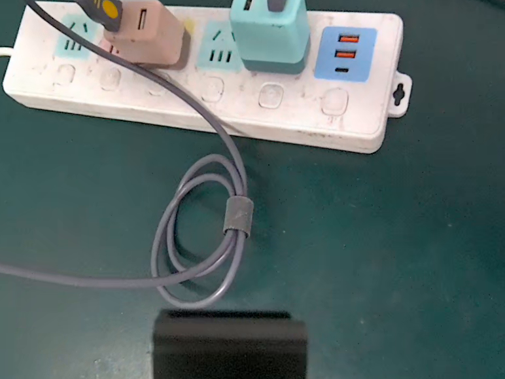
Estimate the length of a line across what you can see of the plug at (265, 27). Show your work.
Physical span ~ 4.6 cm
Edges: (231, 26), (308, 30)
Apparent span = sqrt((308 - 231)**2 + (30 - 26)**2) = 77 px
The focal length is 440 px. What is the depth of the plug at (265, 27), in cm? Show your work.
Distance from the camera = focal length * physical span / apparent span = 440 * 4.6 / 77 = 26.3 cm
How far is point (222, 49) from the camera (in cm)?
31.0
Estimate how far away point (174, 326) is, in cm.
7.8
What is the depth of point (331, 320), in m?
0.281
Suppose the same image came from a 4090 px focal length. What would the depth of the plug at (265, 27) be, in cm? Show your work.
Distance from the camera = focal length * physical span / apparent span = 4090 * 4.6 / 77 = 244.3 cm
